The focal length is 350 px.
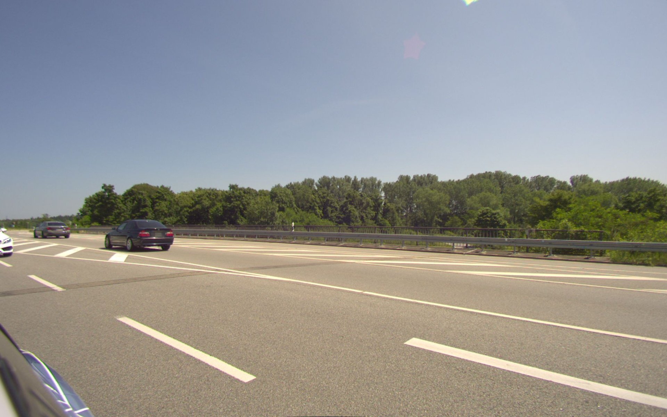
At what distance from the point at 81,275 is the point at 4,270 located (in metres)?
3.18

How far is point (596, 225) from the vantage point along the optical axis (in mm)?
16790

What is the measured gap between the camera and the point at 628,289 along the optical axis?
6.95m

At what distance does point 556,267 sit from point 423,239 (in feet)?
22.6

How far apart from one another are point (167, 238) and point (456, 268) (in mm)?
11174

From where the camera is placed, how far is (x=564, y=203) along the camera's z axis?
3209 cm

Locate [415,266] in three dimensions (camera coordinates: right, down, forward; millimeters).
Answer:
(2694, 1789, 10726)

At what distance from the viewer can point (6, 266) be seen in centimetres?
1130

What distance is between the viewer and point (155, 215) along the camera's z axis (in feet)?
238

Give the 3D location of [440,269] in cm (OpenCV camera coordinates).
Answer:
(326, 175, 1009)

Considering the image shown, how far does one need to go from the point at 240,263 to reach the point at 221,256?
265 cm

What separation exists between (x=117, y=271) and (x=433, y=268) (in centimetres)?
909

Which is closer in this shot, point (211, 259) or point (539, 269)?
point (539, 269)

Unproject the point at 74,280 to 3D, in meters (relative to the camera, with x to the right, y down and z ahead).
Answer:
(-6.06, 1.70, 8.27)

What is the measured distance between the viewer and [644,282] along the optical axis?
799 cm

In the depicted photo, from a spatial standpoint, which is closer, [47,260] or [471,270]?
[471,270]

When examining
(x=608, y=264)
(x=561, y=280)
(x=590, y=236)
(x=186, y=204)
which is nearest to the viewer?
(x=561, y=280)

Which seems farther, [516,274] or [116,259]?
[116,259]

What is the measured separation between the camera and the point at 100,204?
64.4 m

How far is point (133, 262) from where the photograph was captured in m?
11.5

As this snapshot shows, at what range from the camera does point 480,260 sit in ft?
43.1

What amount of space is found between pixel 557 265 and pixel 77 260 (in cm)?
1670

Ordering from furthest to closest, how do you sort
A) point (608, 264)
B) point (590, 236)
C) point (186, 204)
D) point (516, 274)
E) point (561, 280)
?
point (186, 204) > point (590, 236) > point (608, 264) > point (516, 274) > point (561, 280)
